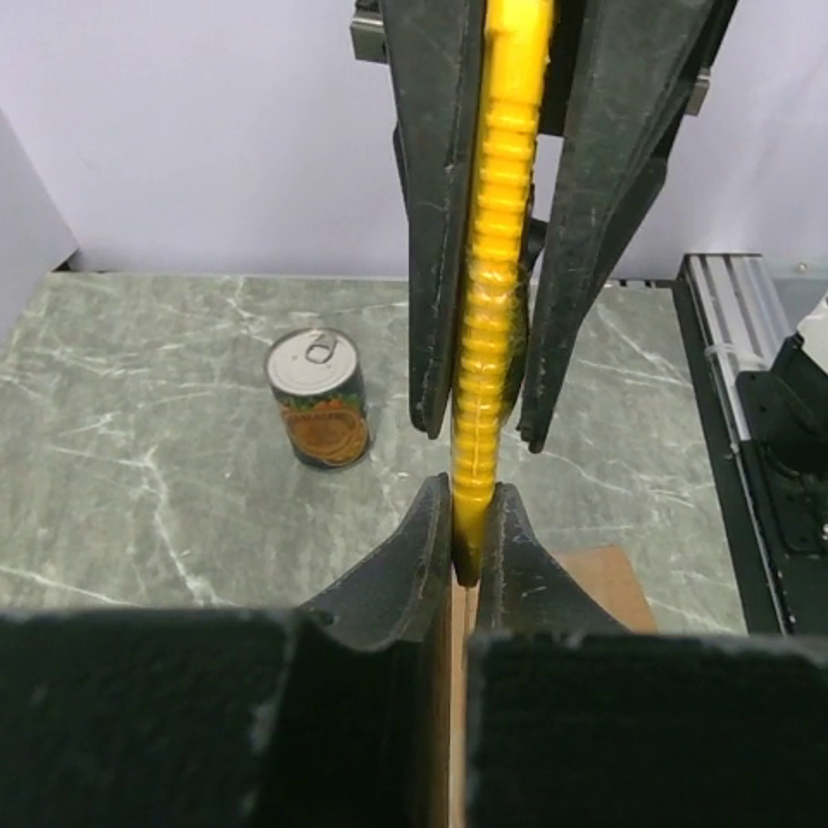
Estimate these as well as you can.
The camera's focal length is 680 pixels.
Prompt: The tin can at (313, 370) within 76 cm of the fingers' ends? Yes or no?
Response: Yes

